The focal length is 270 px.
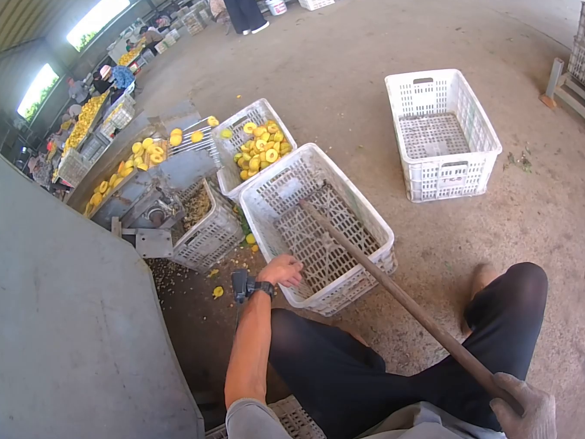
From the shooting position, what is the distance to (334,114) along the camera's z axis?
1436 millimetres

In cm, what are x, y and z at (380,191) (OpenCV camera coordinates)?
(37.8, -12.2, 110.5)

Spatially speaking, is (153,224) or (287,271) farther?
(153,224)

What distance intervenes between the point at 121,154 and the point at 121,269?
78.4 cm

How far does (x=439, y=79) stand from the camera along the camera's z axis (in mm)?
970

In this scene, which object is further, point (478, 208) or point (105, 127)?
point (105, 127)

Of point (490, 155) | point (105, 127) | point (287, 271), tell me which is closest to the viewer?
point (287, 271)

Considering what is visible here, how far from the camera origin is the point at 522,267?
1.050ft

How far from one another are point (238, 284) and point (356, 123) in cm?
115.7

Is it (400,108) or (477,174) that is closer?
(477,174)

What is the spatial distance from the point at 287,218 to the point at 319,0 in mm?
2991

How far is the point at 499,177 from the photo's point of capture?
877 mm

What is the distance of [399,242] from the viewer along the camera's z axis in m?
0.964

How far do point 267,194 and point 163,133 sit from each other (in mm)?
617

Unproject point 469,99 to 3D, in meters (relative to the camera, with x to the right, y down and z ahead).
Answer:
(0.713, -0.507, 0.840)

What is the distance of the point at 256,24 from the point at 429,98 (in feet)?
8.927

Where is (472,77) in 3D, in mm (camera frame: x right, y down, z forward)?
(1055, -881, 1169)

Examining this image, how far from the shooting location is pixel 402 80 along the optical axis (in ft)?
3.343

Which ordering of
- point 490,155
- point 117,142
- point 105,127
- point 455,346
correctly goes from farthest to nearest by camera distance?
1. point 105,127
2. point 117,142
3. point 490,155
4. point 455,346

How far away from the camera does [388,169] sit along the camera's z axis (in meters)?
1.165

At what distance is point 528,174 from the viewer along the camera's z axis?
82.0 cm

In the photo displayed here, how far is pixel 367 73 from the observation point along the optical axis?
151.5 centimetres

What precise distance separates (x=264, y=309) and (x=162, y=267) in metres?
1.154
